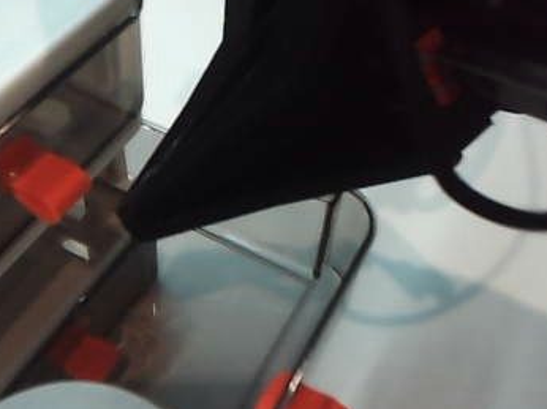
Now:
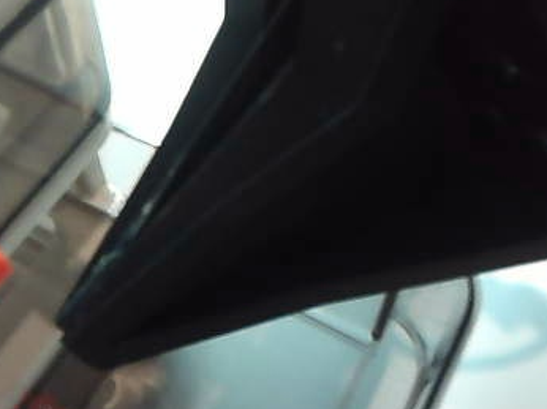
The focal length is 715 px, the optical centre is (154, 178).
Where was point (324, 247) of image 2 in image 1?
[278, 177]
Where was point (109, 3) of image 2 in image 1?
hidden
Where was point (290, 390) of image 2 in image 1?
[254, 338]
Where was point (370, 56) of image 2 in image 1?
[302, 58]
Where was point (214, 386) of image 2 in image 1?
[197, 334]
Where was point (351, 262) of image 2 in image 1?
[293, 185]
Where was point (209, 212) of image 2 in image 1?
[213, 149]
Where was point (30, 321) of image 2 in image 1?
[72, 262]
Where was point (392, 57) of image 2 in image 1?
[313, 59]
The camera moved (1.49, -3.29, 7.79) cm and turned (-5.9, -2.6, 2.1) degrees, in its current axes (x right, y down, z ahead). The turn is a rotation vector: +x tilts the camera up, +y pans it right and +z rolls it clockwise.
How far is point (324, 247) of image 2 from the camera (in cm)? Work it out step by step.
Same point in image 1: (278, 177)
Lens distortion: small
Corrected for the turn = (278, 177) rotated by (5.9, 2.6, -2.1) degrees = (311, 98)
Parallax in y = 98 - 247 = -149 px
Pixels from centre = 98 - 178 = -80 px
Depth = (focal length * move down - pixels from centre * move ahead) / parallax = (715 * (-3.29) - (-80) * 7.79) / (-149) = (-2352.35 - (-623.2)) / (-149) = -1729.15 / (-149) = 11.6 cm
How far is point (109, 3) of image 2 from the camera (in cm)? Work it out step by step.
Same point in image 1: hidden, so can't triangulate
Depth by eye: about 34.3 cm
